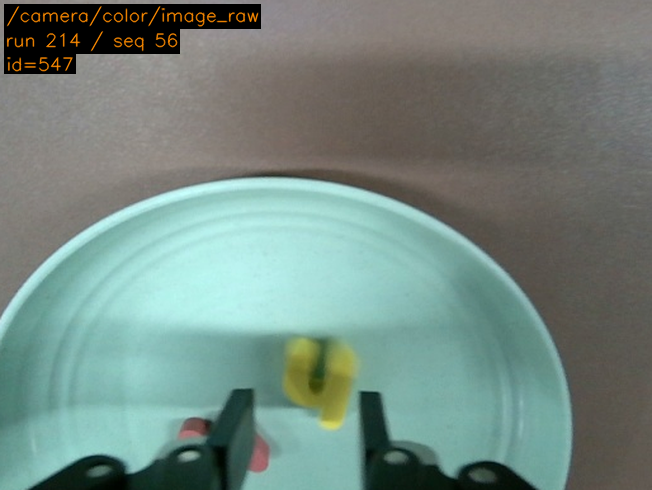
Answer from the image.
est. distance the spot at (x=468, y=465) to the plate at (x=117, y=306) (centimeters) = 12.3
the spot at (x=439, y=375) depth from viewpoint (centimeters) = 18.0
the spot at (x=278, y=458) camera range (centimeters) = 19.1
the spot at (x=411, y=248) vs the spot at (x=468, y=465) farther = spot at (x=411, y=248)
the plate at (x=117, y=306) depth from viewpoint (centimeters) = 17.0
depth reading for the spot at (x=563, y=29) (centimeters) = 15.3
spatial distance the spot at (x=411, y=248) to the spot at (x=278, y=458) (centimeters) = 9.9
